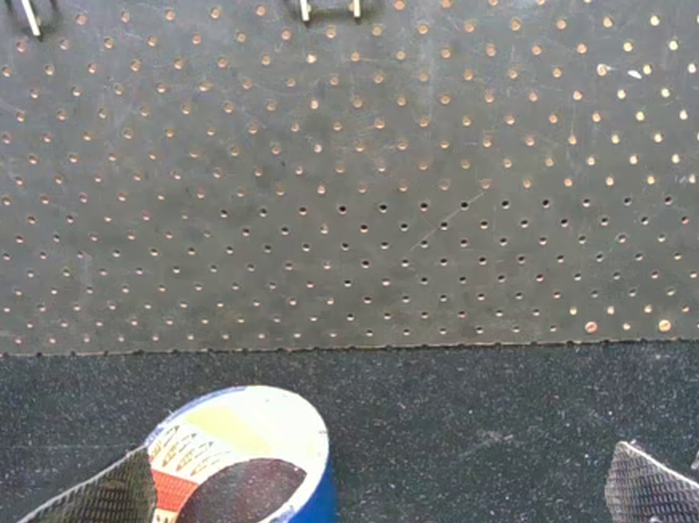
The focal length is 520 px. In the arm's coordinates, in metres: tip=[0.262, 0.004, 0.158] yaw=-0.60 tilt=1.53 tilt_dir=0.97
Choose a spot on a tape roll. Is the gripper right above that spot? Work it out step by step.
Tape roll: pixel (241, 477)
Spot straight below the gripper: below the picture
Error right in the picture ≈ -0.083 m
Error up in the picture ≈ 0.119 m
Picture right, in the arm's axes = (cos(yaw), sin(yaw)) = (cos(-0.60), sin(-0.60)) = (0.825, -0.565)
Picture up, in the arm's axes = (-sin(yaw), cos(yaw)) = (0.565, 0.825)
Move = error right × picture right + error up × picture up = -0.083 × (0.825, -0.565) + 0.119 × (0.565, 0.825) = (-0.001, 0.145) m
Goal = tip + move = (0.262, 0.004) + (-0.001, 0.145) = (0.261, 0.149) m
Distance to move = √((-0.001)² + 0.145²) = 0.145 m
Lined up (within 0.02 m)? 0.145 ≥ 0.02, so no
